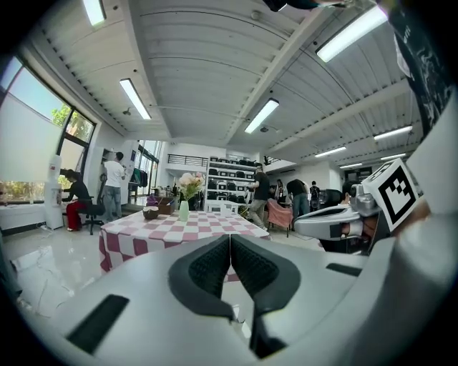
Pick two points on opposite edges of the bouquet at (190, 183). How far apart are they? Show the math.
Actual size ≈ 13.8 cm
Opposite edges: (182, 176), (198, 191)
Size in pixels = √((198 - 182)² + (191 - 176)²) = 22 px
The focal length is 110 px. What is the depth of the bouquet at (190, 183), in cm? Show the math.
Distance from the camera = focal length × actual size / size in pixels = 110 × 13.8 / 22 = 69.0 cm
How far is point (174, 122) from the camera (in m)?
2.766
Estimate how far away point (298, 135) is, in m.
2.830
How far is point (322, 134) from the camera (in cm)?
261.5
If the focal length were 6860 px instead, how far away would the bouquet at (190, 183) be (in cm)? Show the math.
Distance from the camera = focal length × actual size / size in pixels = 6860 × 13.8 / 22 = 4303.1 cm
